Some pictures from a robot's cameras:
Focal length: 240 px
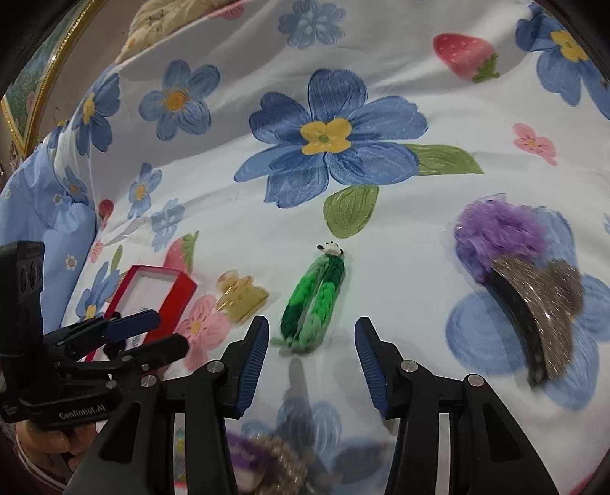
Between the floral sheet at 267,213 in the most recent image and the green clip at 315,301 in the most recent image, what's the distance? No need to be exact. roughly 133 mm
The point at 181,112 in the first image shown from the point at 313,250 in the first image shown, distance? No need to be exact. roughly 374 mm
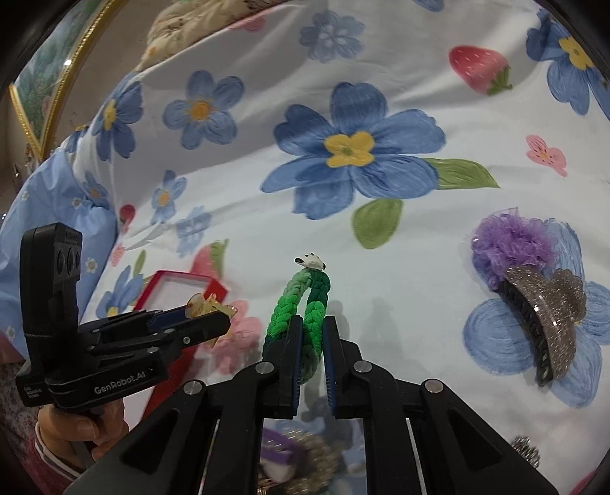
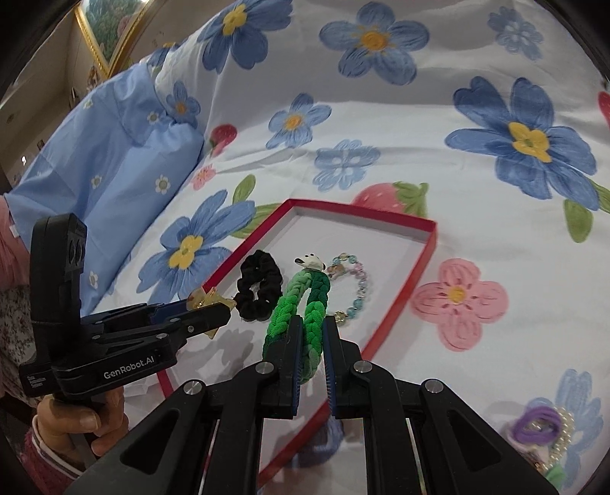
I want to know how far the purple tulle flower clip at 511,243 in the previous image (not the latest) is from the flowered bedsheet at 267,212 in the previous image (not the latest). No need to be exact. I'd say 285 mm.
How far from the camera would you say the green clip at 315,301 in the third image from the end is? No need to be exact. About 162 mm from the camera.
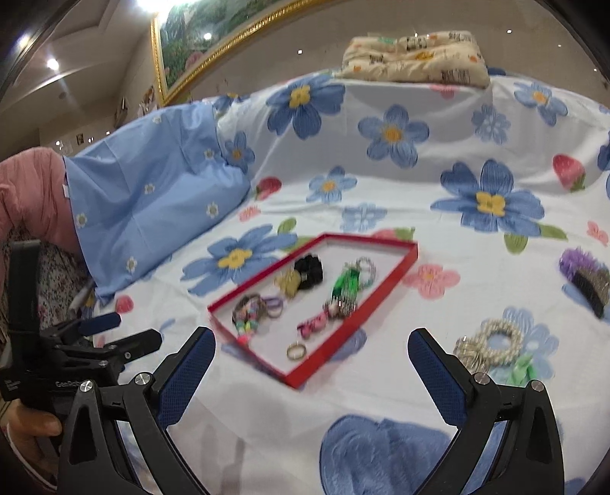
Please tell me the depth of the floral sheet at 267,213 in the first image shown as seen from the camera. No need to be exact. Maybe 255 mm.
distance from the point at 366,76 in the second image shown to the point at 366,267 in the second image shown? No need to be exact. About 315 mm apart.
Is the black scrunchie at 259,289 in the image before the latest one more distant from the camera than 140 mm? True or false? true
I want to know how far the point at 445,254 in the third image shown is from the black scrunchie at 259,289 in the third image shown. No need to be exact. Estimated: 186 mm.
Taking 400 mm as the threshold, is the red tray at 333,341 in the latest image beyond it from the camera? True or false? false
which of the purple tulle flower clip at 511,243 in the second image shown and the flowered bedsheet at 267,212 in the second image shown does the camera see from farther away The flowered bedsheet is further.
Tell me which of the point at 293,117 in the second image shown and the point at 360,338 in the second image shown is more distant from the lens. The more distant is the point at 293,117 in the second image shown.
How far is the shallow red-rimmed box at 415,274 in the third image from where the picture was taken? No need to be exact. Somewhere near 176 mm.
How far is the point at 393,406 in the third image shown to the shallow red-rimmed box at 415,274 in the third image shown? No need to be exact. approx 140 mm
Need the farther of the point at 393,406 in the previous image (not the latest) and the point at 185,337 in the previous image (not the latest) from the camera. The point at 185,337 in the previous image (not the latest) is more distant.
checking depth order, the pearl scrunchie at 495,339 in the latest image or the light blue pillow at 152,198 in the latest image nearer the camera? The pearl scrunchie, I think.
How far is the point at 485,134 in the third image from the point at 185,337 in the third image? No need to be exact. Estimated: 432 mm.
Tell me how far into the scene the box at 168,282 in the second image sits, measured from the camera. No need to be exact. About 356 mm from the camera.
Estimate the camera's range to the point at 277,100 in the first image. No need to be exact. Approximately 312 mm.
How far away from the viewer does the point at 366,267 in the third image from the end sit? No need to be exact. 204 mm from the camera.
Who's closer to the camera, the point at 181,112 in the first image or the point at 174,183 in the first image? Pretty sure it's the point at 181,112 in the first image.
